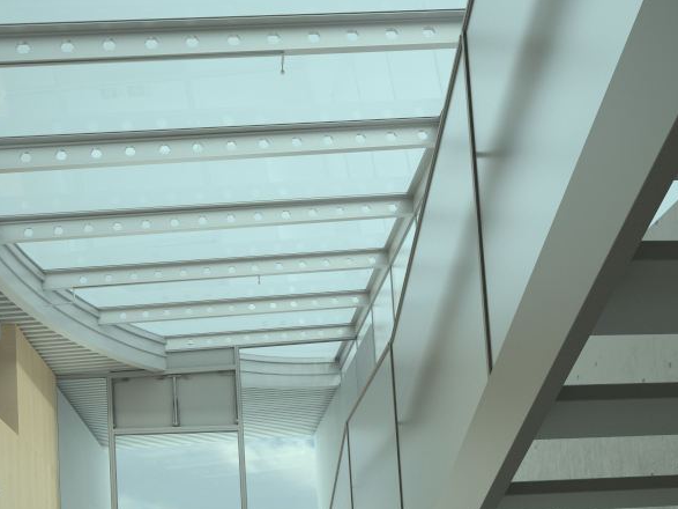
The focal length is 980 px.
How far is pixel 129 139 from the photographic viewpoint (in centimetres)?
953

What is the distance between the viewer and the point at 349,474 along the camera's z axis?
539 cm

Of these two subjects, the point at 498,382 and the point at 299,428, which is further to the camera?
the point at 299,428

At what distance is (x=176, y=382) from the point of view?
1573cm

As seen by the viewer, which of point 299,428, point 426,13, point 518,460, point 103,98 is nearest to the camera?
point 518,460

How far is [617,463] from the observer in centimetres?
549

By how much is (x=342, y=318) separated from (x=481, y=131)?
13.3 meters

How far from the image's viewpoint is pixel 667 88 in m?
1.60

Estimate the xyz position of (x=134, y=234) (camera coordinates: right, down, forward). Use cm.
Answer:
(-218, -18, 1108)

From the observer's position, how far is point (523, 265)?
2340 millimetres

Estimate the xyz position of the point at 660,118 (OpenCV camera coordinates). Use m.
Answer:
(0.50, -0.20, 1.62)

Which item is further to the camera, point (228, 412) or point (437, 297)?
point (228, 412)

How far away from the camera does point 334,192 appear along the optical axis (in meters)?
11.3

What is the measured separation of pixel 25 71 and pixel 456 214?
20.1ft

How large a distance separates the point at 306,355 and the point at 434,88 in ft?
24.5

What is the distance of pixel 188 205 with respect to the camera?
11.1m

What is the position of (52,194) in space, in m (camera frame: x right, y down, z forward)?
(-2.86, -0.54, 10.50)

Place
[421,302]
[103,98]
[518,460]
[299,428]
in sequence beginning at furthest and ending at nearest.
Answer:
[299,428] > [103,98] > [421,302] > [518,460]

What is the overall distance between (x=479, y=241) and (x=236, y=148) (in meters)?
7.09

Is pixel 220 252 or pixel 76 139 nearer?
pixel 76 139

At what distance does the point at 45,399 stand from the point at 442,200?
483 inches

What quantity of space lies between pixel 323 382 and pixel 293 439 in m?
1.06

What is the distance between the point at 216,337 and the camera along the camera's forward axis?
52.5ft
